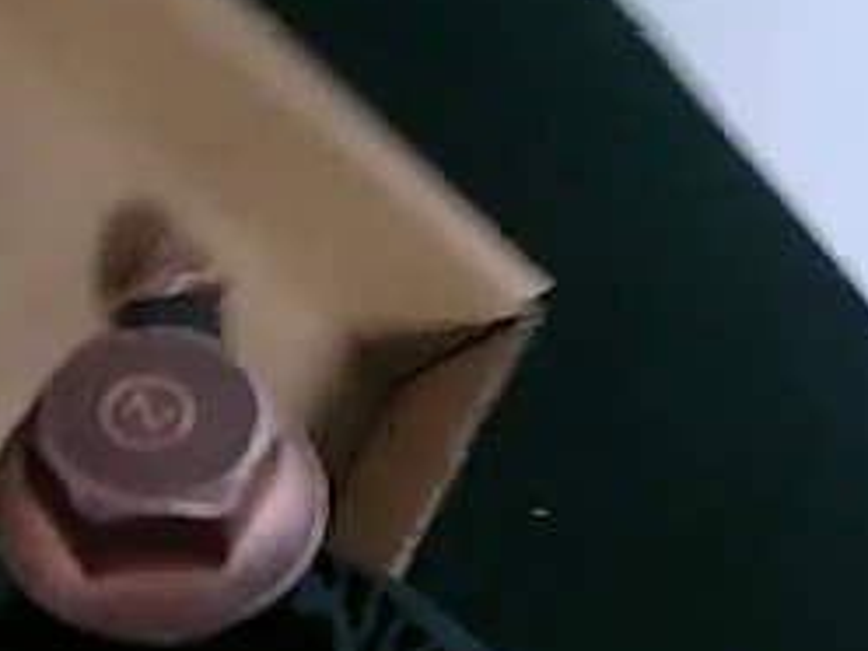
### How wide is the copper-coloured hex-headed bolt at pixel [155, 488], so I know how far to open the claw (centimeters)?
About 2.0 centimeters, judging by the image.

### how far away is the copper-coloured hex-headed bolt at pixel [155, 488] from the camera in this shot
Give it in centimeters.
9.6 centimeters from the camera.

